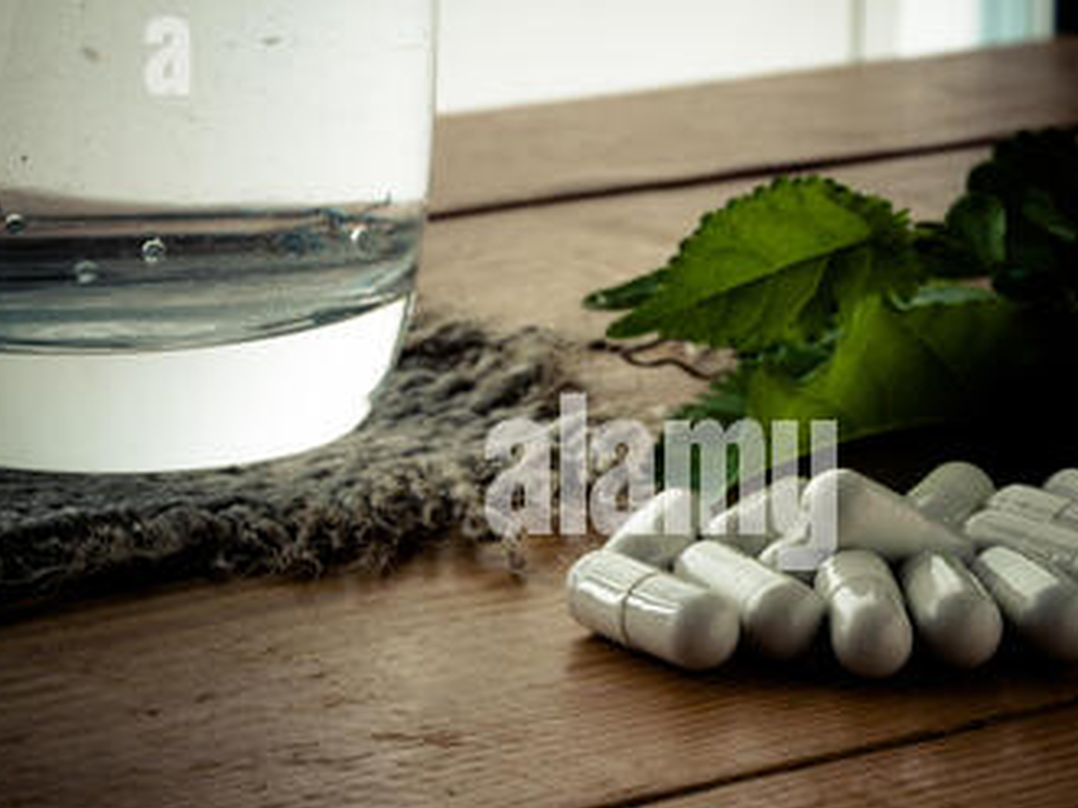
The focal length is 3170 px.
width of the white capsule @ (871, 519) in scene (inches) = 0.3
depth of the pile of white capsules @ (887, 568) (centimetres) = 37.0
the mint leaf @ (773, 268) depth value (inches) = 16.3
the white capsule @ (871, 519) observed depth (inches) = 14.7
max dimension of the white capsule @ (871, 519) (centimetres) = 2.1
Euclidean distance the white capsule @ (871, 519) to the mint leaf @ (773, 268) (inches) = 2.1
